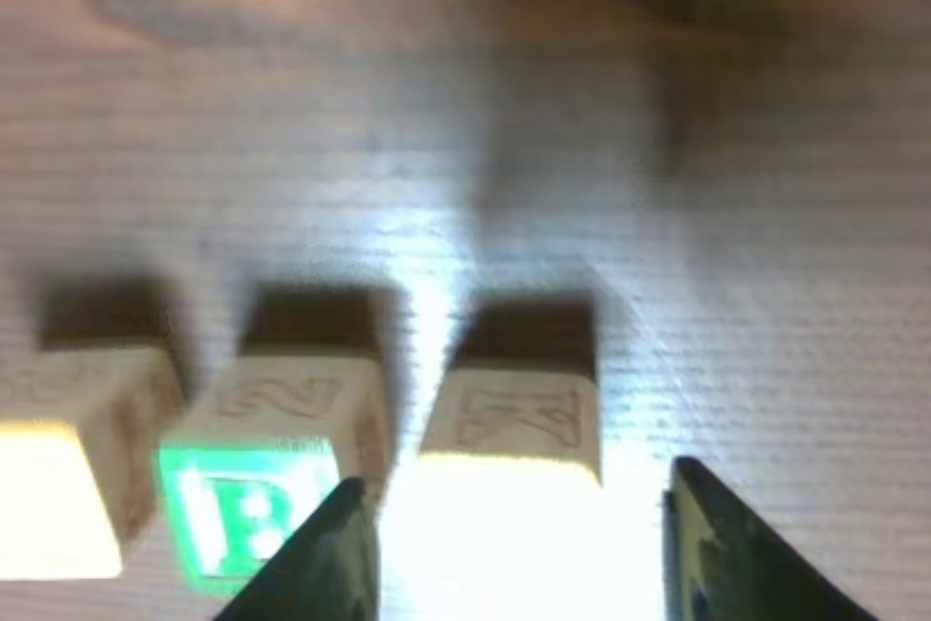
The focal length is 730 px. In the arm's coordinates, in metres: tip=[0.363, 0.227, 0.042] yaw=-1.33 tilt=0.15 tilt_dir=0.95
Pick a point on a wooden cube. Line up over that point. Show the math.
Wooden cube: at (32, 467)
Going straight down, the gripper lands at: (513, 451)
Error right in the picture: about -0.079 m
Error up in the picture: about -0.006 m
Picture right, in the arm's axes = (cos(yaw), sin(yaw)) = (cos(-1.33), sin(-1.33)) = (0.238, -0.971)
Picture up, in the arm's axes = (-sin(yaw), cos(yaw)) = (0.971, 0.238)
Move = error right * picture right + error up * picture up = -0.079 * (0.238, -0.971) + (-0.006) * (0.971, 0.238) = (-0.025, 0.075) m
New position = tip + move = (0.363, 0.227) + (-0.025, 0.075) = (0.338, 0.302) m
Length of the move = sqrt((-0.025)^2 + 0.075^2) = 0.079 m
Lined up before moving (within 0.02 m)? 0.079 >= 0.02, so no
